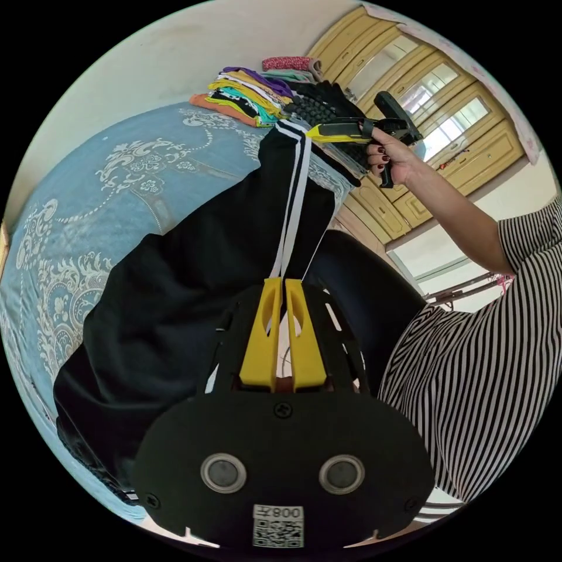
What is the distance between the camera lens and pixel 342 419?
4.3cm

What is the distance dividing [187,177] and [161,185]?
0.08m

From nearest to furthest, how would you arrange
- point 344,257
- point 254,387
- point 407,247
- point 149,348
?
point 254,387
point 149,348
point 344,257
point 407,247

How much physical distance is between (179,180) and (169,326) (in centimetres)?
39.4

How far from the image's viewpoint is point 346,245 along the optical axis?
0.46 m

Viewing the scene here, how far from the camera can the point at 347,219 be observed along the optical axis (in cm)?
176.8

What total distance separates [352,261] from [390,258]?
6.928 ft

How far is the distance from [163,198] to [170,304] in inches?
11.42

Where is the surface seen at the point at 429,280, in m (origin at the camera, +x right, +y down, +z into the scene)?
(2.209, -0.077, 1.917)

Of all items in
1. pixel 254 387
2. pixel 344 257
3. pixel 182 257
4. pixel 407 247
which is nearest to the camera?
pixel 254 387

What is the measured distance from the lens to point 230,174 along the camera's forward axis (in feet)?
1.40

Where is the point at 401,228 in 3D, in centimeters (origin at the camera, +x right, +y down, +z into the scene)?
(149.2, -72.6, 170.8)

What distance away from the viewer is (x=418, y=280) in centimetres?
203.2

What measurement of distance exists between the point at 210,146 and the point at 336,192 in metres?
0.54

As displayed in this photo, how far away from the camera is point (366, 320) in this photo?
41.6 cm

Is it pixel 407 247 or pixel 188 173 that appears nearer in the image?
pixel 188 173

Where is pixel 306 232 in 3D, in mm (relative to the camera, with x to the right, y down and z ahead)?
(64, -151, 449)

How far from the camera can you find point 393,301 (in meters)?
0.38

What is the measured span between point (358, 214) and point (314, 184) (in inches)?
64.23

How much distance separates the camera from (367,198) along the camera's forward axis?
162.1 centimetres

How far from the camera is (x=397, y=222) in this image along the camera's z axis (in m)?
1.67

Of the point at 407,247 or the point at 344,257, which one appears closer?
the point at 344,257

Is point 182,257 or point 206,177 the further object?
point 206,177
